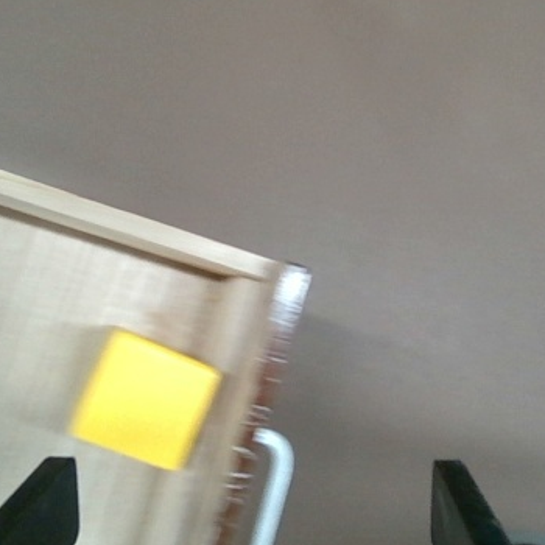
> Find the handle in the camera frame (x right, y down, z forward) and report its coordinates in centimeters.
(-2.0, 18.7, 43.5)
